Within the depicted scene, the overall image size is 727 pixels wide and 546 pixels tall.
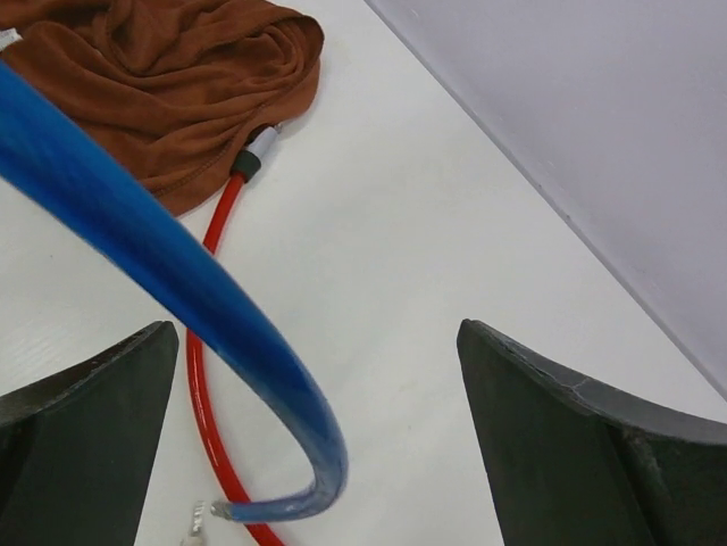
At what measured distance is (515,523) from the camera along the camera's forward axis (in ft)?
0.363

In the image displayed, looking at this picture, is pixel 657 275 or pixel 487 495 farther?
pixel 657 275

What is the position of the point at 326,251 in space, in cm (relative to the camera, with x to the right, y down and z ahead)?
(-3.5, -1.9, 45.2)

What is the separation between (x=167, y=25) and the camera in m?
0.447

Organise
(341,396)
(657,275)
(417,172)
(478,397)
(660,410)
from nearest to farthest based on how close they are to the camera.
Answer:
(660,410) → (478,397) → (341,396) → (417,172) → (657,275)

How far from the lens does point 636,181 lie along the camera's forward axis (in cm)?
55.9

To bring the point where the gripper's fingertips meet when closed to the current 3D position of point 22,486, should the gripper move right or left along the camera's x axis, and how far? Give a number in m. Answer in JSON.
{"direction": "left", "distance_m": 0.036}

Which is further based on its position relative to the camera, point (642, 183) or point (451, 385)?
point (642, 183)

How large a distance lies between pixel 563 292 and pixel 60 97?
0.527 meters

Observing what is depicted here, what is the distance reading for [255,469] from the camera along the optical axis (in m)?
0.356

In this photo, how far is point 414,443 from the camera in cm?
41.6

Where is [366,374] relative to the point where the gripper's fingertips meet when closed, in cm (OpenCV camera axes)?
(1.6, 7.0, 27.3)

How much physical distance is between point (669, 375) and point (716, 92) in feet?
0.976

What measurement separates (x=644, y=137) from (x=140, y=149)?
0.497 meters

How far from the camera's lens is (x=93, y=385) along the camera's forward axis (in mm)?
90

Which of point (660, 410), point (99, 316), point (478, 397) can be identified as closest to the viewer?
point (660, 410)

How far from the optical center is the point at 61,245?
1.175ft

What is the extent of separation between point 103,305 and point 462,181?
0.390 metres

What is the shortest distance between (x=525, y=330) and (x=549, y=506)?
43.8cm

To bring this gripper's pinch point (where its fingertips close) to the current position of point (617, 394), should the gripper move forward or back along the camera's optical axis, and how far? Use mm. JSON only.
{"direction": "back", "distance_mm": 54}

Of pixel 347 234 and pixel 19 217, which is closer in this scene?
pixel 19 217

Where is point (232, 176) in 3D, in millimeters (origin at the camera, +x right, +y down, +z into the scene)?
(-118, -86, 429)

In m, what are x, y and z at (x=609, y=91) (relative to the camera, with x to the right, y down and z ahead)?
(0.252, -0.187, 0.527)

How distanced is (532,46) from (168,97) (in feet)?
1.278

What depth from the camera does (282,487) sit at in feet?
1.175

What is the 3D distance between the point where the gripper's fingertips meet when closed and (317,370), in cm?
26.6

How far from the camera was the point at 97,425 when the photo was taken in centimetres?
9.2
